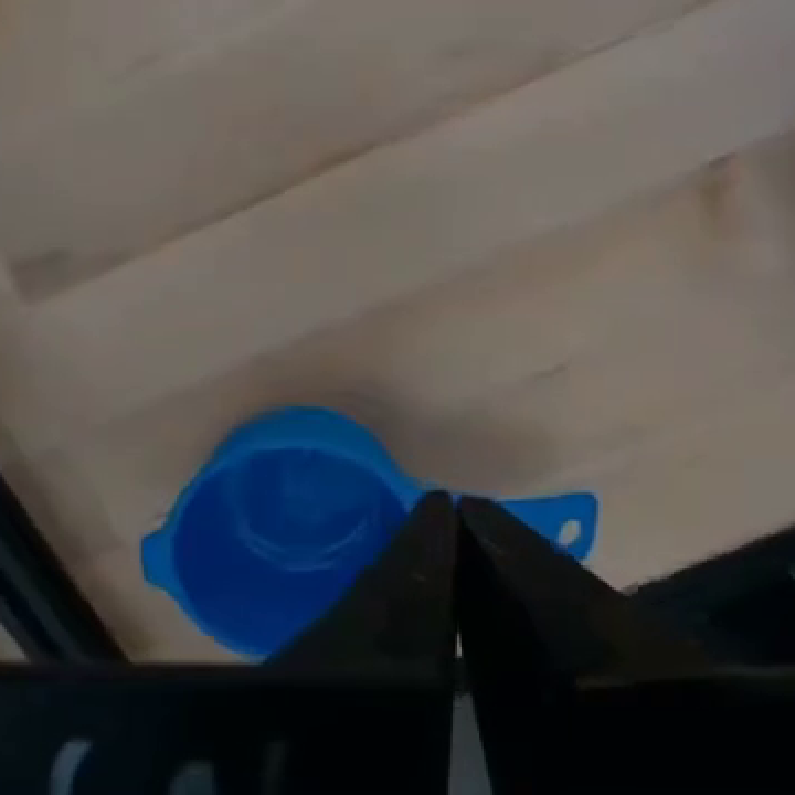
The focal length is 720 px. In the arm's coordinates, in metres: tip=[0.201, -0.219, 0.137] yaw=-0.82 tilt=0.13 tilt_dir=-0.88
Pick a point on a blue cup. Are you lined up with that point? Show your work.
Blue cup: at (281, 531)
Spot straight below the gripper: (370, 308)
Gap right in the image ≈ -0.035 m
Gap up in the image ≈ -0.082 m
Image right, in the arm's axes = (cos(yaw), sin(yaw)) = (cos(-0.82), sin(-0.82)) = (0.682, -0.731)
Image up, in the arm's axes = (-sin(yaw), cos(yaw)) = (0.731, 0.682)
Move = gap right × image right + gap up × image up = -0.035 × (0.682, -0.731) + (-0.082) × (0.731, 0.682) = (-0.084, -0.030) m
New position = tip + move = (0.201, -0.219) + (-0.084, -0.030) = (0.117, -0.249) m
Distance to move = √((-0.084)² + (-0.030)²) = 0.089 m
Lined up (within 0.02 m)? 0.089 ≥ 0.02, so no
